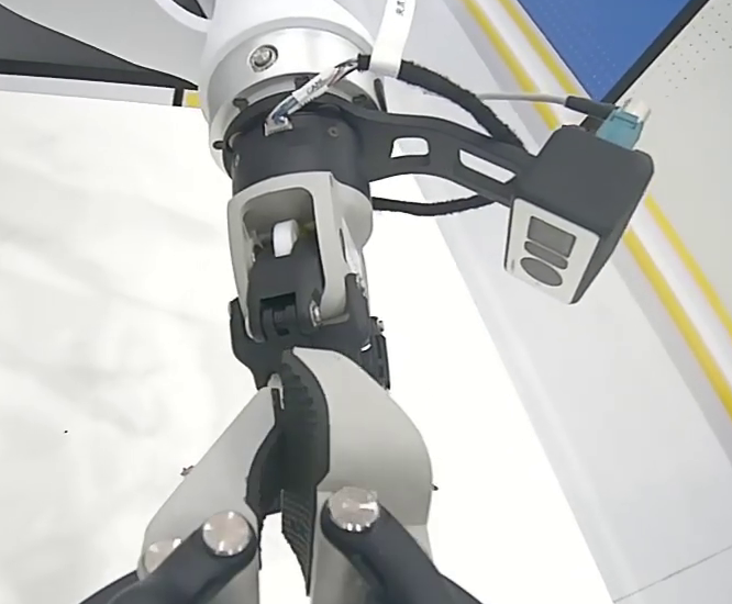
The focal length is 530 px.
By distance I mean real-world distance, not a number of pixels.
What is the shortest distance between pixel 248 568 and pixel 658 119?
2132 millimetres

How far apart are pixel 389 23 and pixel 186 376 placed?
31.1 centimetres

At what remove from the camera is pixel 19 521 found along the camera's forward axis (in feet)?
1.019

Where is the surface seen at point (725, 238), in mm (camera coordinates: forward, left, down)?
(1760, -1095, -184)

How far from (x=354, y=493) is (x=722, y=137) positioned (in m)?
2.033

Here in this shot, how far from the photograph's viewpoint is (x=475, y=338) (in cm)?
57.4

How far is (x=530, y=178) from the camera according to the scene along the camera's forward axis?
191mm

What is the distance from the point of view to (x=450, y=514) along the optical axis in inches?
17.65

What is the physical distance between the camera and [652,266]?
6.090 ft

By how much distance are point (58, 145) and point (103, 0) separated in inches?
12.03

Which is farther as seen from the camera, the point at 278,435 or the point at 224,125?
the point at 224,125

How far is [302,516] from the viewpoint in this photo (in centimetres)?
10.1

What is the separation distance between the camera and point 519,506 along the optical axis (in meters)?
0.482

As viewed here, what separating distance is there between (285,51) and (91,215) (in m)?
0.328

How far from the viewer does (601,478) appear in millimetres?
1328

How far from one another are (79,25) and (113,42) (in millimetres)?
17

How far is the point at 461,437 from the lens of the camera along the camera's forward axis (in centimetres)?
49.8

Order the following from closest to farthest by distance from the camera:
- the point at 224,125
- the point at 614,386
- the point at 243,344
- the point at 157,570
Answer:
1. the point at 157,570
2. the point at 243,344
3. the point at 224,125
4. the point at 614,386

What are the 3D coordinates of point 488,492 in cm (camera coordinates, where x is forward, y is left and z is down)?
(47.7, -10.7, 17.4)

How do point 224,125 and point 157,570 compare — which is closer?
point 157,570

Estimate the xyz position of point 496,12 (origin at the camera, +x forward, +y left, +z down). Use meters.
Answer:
(2.354, -0.525, -1.179)

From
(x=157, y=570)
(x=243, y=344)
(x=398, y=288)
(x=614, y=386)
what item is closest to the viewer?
(x=157, y=570)

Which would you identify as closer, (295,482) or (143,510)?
(295,482)
